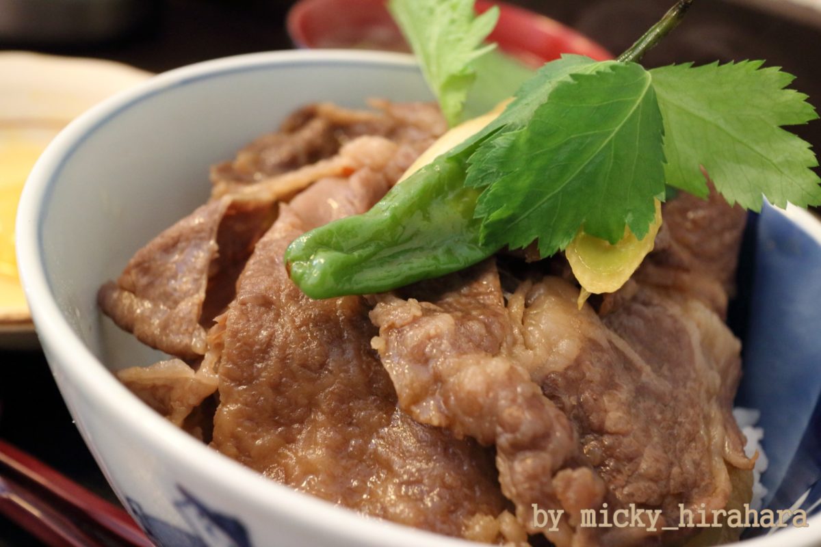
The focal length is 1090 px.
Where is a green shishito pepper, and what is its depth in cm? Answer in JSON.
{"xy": [415, 216], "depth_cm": 18.2}
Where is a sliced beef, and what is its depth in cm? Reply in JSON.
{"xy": [336, 392], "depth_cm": 17.9}
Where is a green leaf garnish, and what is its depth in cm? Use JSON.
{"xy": [575, 164], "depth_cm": 17.7}
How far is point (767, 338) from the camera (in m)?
0.22
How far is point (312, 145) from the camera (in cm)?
24.5
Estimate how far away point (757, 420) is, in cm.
21.7
